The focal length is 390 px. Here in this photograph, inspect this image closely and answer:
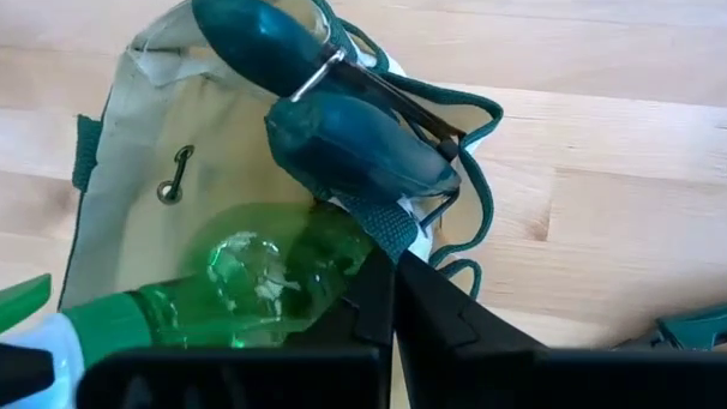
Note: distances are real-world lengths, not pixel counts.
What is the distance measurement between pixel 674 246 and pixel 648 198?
0.110ft

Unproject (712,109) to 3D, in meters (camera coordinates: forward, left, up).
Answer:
(0.238, -0.213, 0.058)

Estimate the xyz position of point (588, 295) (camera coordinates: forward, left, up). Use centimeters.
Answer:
(24.9, -14.4, -5.8)

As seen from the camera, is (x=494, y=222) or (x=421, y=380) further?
(x=494, y=222)

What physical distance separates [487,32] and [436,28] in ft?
0.11

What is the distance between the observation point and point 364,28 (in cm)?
26.3

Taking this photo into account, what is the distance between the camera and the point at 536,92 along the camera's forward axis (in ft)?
0.82

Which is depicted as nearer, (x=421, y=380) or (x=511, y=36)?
(x=421, y=380)

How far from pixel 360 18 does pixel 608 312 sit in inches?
9.89

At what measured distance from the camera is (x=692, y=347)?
0.757ft

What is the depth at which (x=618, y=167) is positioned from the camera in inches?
9.67

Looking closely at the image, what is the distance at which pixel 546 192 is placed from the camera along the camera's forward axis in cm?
25.1

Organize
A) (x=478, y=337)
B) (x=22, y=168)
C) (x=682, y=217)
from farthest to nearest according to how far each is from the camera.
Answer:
(x=22, y=168)
(x=682, y=217)
(x=478, y=337)

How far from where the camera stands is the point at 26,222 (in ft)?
0.97

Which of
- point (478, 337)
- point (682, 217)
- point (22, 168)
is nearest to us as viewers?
point (478, 337)

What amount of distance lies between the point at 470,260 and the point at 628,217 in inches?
3.98

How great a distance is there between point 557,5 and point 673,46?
74 millimetres

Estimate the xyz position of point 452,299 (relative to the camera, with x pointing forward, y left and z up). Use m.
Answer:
(0.075, -0.017, -0.018)

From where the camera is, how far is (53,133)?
0.29 meters

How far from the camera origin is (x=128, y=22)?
28.4 cm

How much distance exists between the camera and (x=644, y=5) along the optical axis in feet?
0.79

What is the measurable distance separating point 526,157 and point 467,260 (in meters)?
0.08

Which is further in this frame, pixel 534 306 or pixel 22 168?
pixel 22 168
